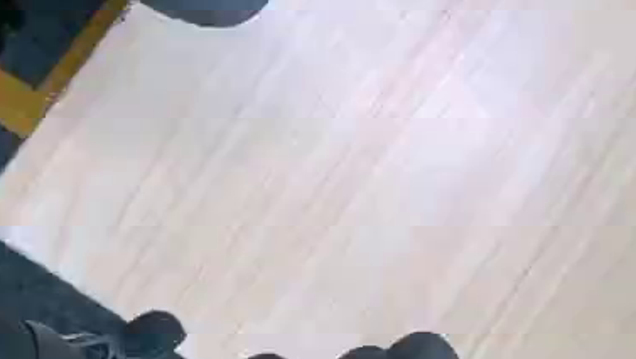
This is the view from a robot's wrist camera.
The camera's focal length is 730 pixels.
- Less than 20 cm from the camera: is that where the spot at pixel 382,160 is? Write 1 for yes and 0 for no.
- 0
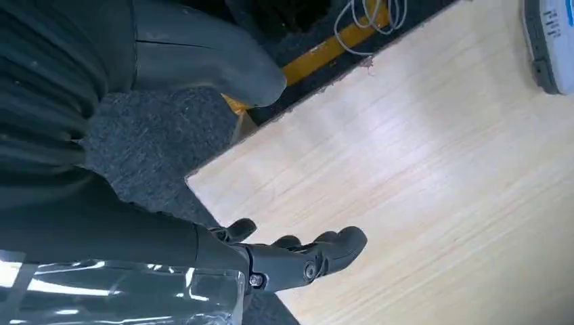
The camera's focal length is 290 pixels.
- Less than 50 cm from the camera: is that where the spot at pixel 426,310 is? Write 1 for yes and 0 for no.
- 1
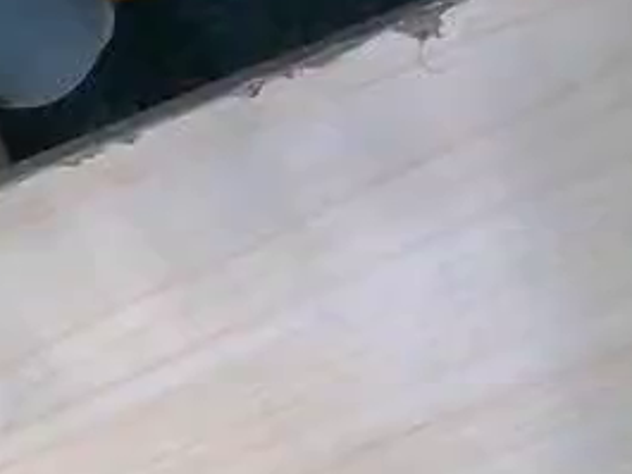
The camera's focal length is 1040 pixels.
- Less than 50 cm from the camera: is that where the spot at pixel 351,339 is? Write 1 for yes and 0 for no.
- 1
